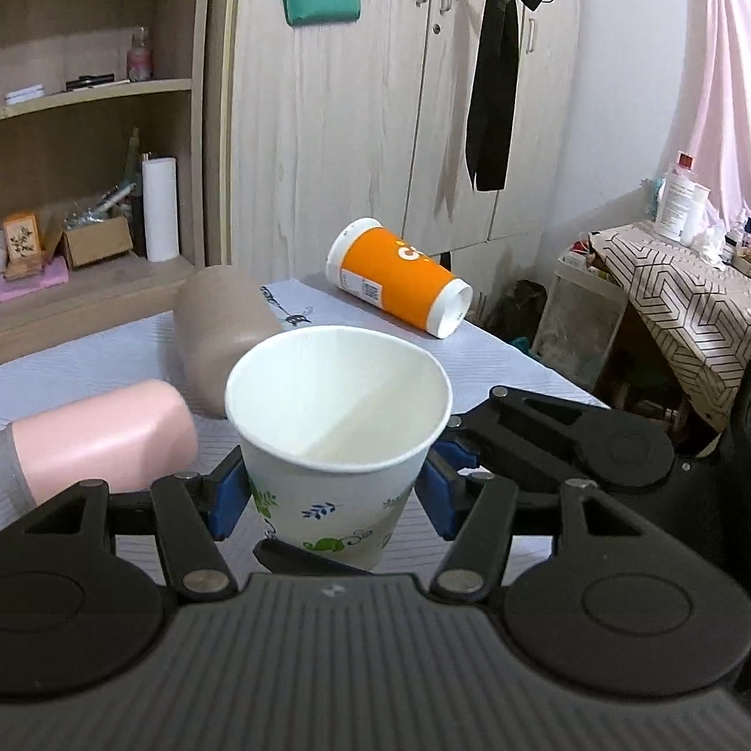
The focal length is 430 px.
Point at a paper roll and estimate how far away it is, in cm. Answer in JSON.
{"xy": [161, 224], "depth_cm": 67.5}
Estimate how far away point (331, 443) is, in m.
0.151
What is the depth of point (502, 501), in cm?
8.5
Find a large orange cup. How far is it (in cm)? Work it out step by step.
Location: (371, 264)
Opposite edges: (336, 239), (458, 324)
Apparent span = √((458 − 336)² + (324 − 239)²) = 149 px
Physical span ≈ 15.1 cm
Depth = focal length × physical span / apparent span = 430 × 15.1 / 149 = 43.6 cm
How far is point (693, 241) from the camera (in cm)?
63.3
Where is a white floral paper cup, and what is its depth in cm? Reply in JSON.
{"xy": [339, 413], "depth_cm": 15.0}
